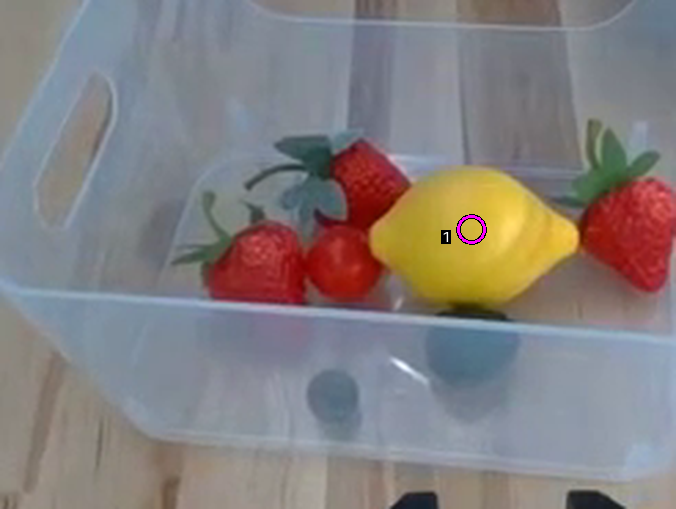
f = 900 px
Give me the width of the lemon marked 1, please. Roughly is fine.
47 mm
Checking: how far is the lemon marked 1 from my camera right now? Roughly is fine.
267 mm
